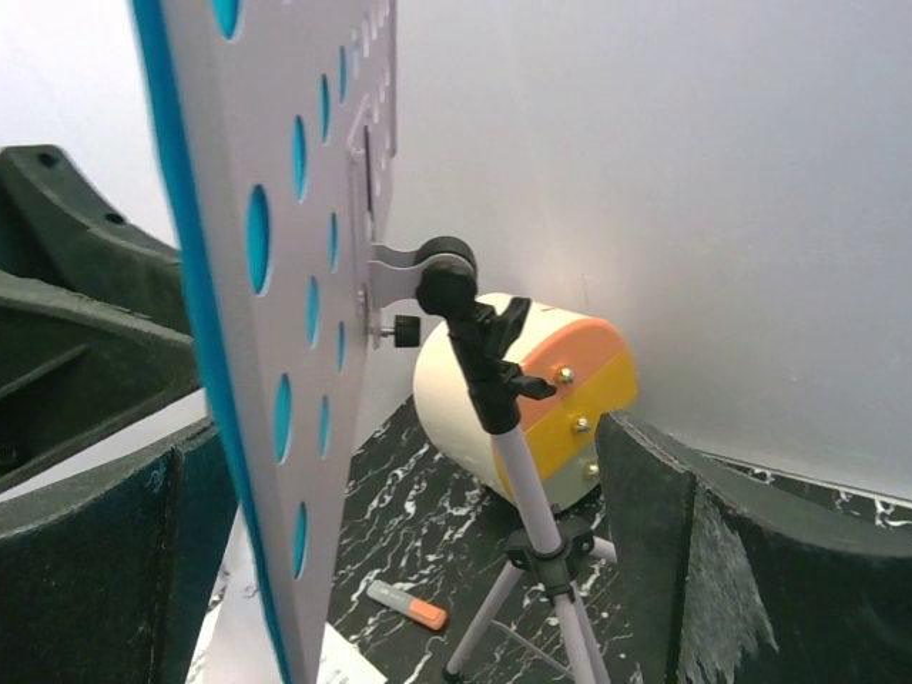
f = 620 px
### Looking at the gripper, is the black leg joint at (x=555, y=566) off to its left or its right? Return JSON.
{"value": "right"}

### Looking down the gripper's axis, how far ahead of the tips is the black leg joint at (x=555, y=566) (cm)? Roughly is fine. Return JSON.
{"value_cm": 7}

